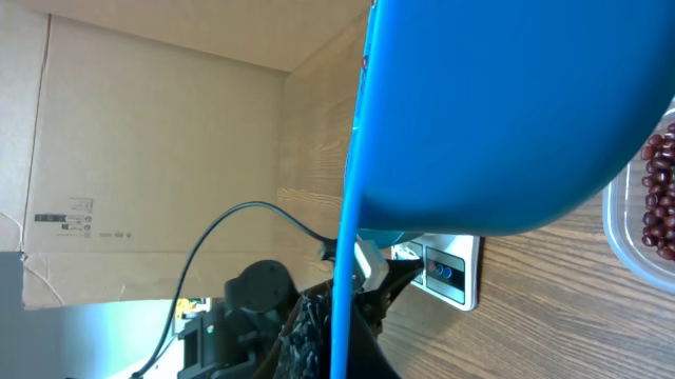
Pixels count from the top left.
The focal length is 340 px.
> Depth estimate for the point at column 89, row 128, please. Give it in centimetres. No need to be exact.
Close to 93 centimetres.
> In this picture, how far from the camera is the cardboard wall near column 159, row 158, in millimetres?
About 1017 millimetres.
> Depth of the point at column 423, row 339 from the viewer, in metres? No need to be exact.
Around 0.47 metres.
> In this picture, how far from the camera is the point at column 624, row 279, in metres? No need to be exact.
Roughly 0.27 metres from the viewpoint.
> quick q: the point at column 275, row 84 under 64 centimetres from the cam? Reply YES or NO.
NO
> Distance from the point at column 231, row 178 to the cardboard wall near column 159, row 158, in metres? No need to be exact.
Estimated: 0.22 metres.
